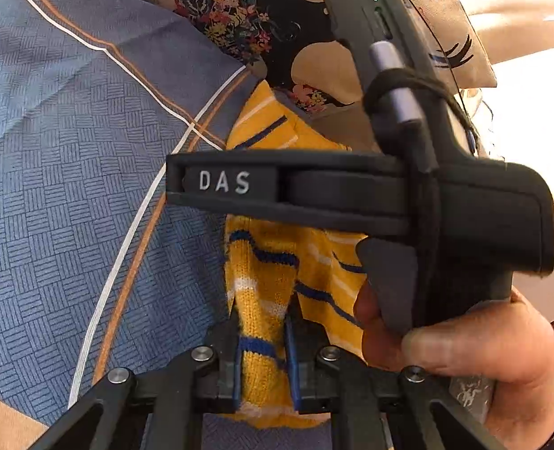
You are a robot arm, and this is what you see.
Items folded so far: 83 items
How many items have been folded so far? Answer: 83 items
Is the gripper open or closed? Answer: Mostly closed, pinching something
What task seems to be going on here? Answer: Someone seems to be using a hand-held gripper to pick up or handle a yellow striped cloth item.
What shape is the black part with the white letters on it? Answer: It is a long, straight bar with a squared-off end.
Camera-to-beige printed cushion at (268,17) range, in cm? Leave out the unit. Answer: 19.0
